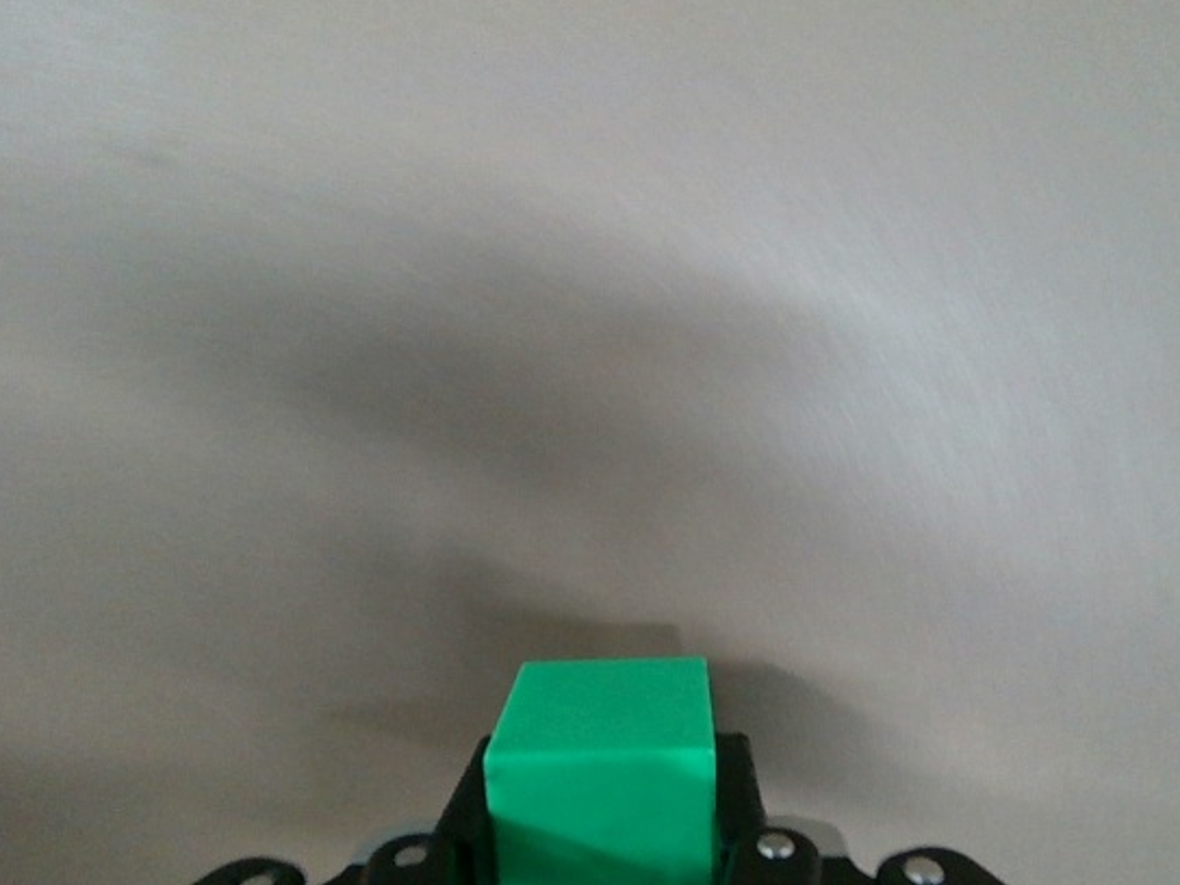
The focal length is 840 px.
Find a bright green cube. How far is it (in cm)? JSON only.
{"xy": [604, 747], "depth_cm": 12.6}
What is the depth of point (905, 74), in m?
0.155
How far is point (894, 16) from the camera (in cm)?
15.4
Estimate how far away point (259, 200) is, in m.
0.164
